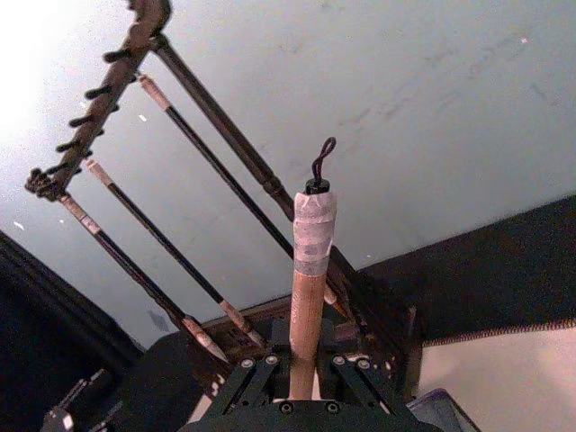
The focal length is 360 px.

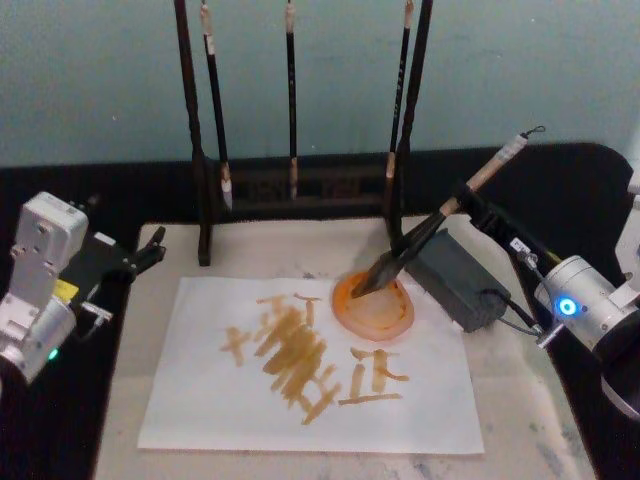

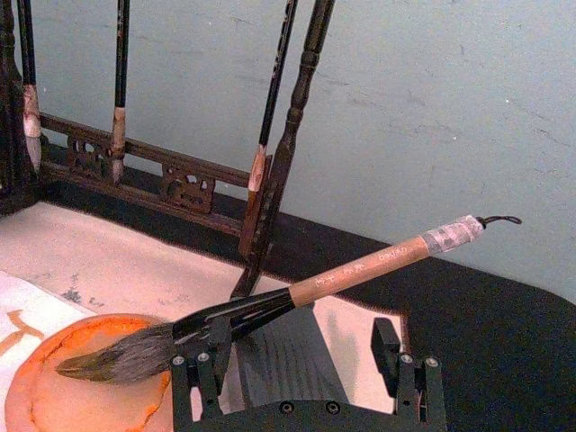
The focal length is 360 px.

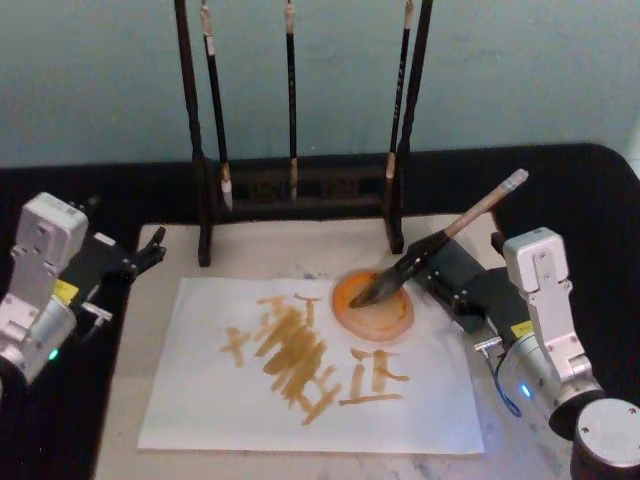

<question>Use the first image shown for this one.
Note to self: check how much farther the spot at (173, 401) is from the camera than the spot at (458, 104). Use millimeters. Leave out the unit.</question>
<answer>236</answer>
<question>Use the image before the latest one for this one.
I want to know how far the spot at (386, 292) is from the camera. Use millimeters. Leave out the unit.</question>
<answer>372</answer>
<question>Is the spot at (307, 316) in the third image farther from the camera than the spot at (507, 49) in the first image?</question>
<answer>no</answer>
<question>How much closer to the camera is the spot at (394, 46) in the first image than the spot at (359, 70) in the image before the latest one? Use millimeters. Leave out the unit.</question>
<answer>74</answer>
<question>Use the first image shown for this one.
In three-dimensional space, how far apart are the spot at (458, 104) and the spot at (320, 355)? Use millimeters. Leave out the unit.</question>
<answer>298</answer>
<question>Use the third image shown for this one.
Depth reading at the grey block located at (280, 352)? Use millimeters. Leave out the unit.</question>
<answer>216</answer>
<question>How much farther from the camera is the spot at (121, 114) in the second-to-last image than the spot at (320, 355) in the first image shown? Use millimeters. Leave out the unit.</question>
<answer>142</answer>
